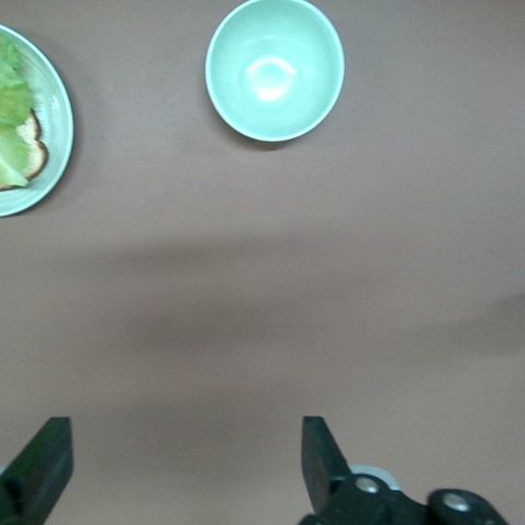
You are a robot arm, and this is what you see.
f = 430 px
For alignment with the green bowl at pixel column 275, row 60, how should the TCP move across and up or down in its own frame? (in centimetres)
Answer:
right by 7.4 centimetres, then up by 25.6 centimetres
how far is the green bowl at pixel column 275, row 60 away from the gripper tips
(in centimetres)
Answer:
40.7 centimetres
